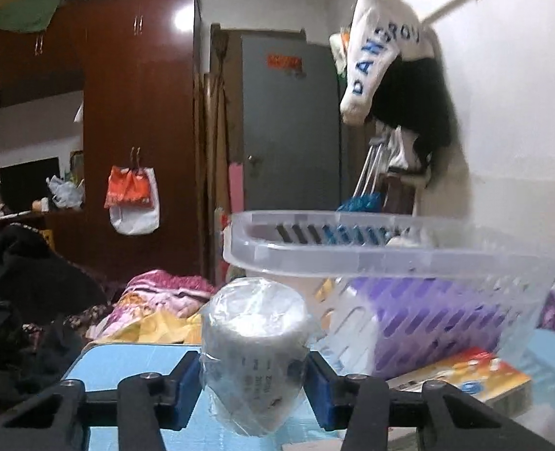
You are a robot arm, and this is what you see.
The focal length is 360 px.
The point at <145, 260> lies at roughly 2.31 m from the camera.
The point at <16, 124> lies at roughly 2.47 m from the camera.
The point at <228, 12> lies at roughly 2.69 m from the camera.
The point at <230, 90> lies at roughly 2.67 m from the camera.
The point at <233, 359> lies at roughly 0.13 m from the camera.
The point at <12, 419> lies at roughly 0.06 m from the camera.
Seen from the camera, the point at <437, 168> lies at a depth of 1.44 m.
